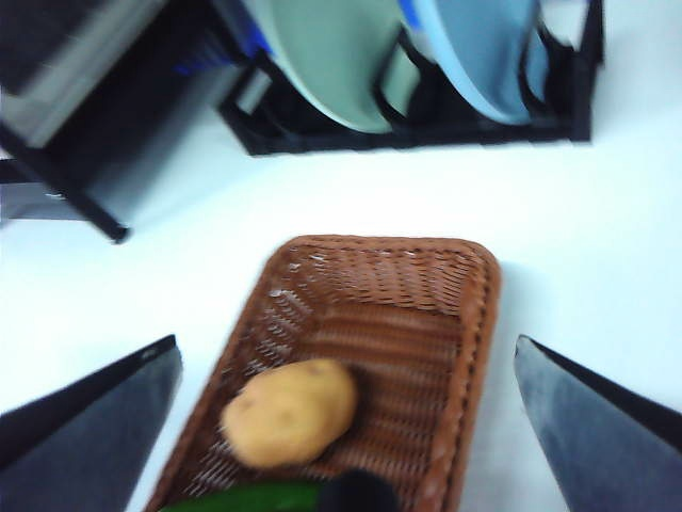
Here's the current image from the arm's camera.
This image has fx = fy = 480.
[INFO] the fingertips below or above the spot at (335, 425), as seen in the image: above
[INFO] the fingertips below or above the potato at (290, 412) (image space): above
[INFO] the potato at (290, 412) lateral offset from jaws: left 0.011 meters
